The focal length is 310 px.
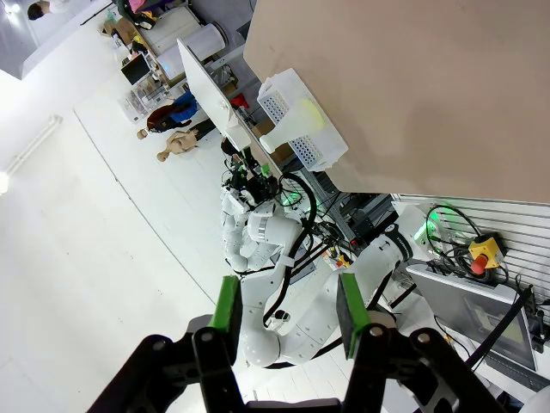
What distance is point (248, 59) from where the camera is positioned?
0.968 metres

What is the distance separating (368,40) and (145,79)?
4.913 m

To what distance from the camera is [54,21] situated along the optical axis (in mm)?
2975

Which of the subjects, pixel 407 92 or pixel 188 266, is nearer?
pixel 407 92

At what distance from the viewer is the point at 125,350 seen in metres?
4.697

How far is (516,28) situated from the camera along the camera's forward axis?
22.0cm

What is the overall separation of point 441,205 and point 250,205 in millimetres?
574

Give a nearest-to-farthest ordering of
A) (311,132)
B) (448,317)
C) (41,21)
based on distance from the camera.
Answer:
(311,132), (448,317), (41,21)

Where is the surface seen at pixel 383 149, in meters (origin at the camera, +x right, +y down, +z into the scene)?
(0.238, -0.142, 0.658)

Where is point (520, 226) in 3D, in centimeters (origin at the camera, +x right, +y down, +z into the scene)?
(55.8, 3.1, 55.9)

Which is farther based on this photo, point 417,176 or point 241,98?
point 241,98

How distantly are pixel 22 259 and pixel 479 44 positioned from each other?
6.151 m

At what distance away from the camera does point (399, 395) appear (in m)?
1.111

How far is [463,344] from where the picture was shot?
108.4 cm

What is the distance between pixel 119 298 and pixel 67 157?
2.513 m

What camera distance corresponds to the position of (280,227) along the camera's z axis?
3.168ft

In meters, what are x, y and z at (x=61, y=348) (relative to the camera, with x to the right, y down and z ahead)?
(-3.934, 2.459, 4.317)

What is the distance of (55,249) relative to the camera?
4.309 m

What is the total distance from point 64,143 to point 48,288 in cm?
251.6

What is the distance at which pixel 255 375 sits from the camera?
3.846 meters

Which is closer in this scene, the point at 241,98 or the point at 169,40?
the point at 169,40

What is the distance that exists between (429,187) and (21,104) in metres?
5.363

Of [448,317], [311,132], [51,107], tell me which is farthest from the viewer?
[51,107]
